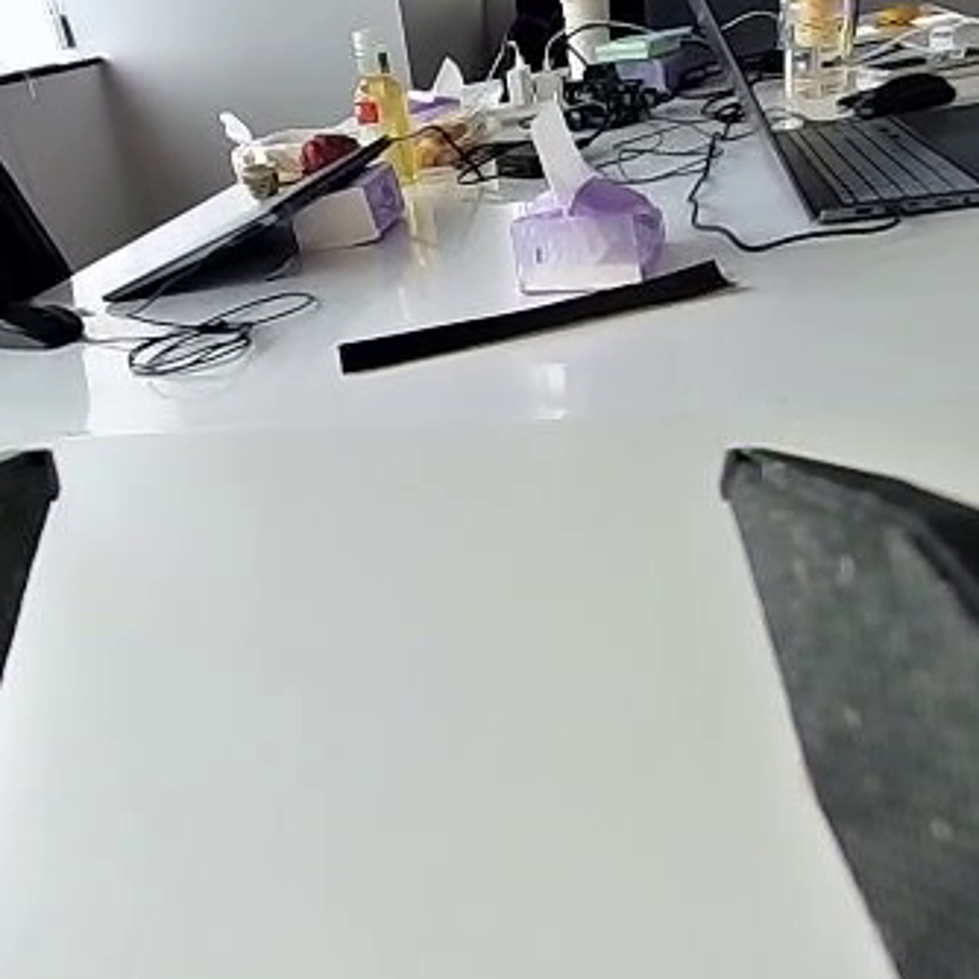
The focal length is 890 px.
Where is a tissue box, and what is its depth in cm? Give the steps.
Position in the image: (356, 218)
Opposite edges: (300, 247), (399, 190)
Span in the image = √((399 - 300)² + (247 - 190)²) = 114 px
Physical span ≈ 12.9 cm
Depth = focal length · physical span / span in the image = 890 · 12.9 / 114 = 100.7 cm
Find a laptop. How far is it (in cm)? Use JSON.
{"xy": [965, 153], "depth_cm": 79.2}
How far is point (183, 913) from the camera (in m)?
0.270
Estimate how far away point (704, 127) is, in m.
1.138
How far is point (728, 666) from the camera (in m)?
0.316
